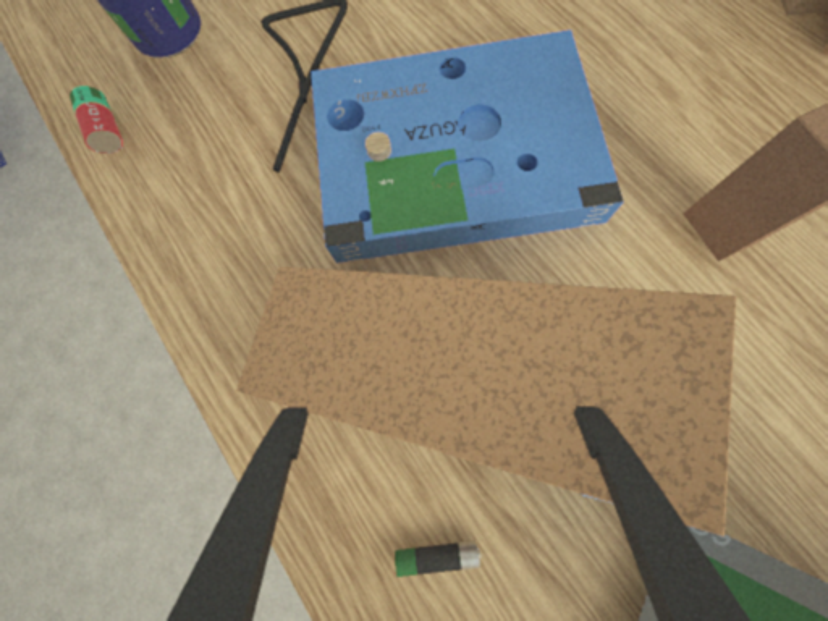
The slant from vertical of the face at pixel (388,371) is 67 degrees.
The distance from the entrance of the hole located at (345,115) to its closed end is 0.020 metres.
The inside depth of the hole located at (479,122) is 0.006 metres.
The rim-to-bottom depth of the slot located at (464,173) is 0.003 metres.
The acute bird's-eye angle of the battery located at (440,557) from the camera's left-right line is 7 degrees.
